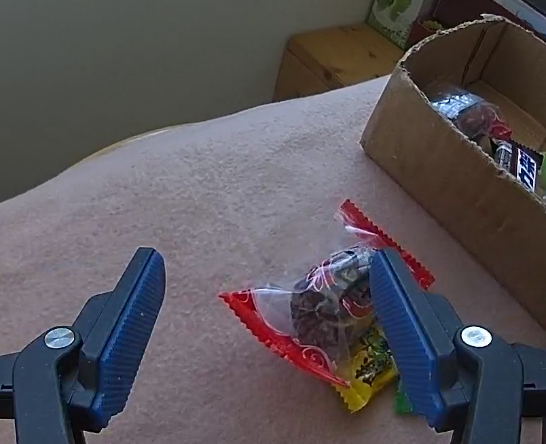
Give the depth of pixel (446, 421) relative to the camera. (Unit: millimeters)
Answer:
approximately 68 millimeters
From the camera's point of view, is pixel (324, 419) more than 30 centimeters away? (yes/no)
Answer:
no
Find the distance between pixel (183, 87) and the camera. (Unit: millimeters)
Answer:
approximately 693 millimeters
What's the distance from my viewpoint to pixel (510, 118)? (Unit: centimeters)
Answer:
approximately 27.5 centimeters
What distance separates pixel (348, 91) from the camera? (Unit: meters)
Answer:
approximately 0.266 meters
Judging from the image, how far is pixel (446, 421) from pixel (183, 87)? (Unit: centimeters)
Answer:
approximately 70.7 centimeters
